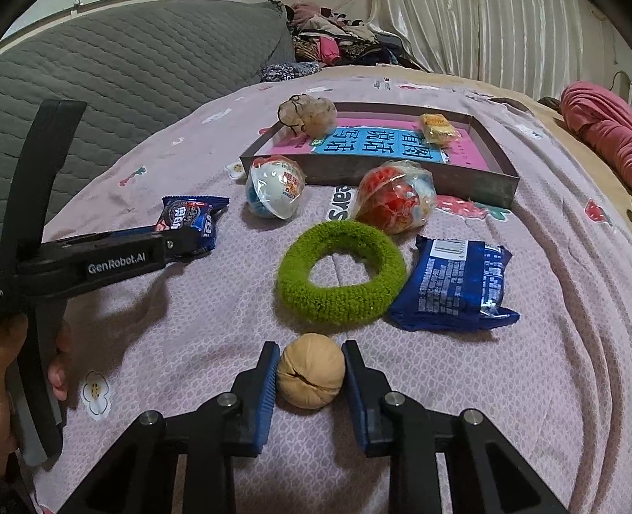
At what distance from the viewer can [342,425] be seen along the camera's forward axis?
3.78 inches

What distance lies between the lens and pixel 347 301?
0.13 m

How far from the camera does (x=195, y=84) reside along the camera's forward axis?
28.62 inches

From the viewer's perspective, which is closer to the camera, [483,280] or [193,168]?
[483,280]

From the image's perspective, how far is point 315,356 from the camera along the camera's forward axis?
0.315ft

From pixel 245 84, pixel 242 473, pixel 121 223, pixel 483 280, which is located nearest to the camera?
pixel 242 473

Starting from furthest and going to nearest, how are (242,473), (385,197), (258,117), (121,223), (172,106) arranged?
(172,106) > (258,117) > (121,223) > (385,197) > (242,473)

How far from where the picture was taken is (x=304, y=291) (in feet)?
0.44

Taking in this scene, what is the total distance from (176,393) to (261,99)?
690 mm

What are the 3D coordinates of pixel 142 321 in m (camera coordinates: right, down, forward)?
(-0.122, 0.043, 0.152)

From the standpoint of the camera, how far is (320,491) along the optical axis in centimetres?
7.5

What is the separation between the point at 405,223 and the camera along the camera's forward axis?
17.1cm

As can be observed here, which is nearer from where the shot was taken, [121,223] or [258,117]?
[121,223]

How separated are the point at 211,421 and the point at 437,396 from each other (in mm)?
96

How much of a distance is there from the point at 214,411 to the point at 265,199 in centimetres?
16.7

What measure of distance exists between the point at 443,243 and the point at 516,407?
103 millimetres

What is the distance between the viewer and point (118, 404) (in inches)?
4.27

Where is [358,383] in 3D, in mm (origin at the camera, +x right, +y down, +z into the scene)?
(15, 43, 82)

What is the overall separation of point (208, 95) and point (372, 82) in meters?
0.59

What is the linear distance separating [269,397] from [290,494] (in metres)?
0.05

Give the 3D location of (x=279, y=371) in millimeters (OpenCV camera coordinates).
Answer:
(-15, 46, 98)

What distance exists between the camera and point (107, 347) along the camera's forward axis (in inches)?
5.39

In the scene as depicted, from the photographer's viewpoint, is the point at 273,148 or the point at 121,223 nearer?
the point at 121,223
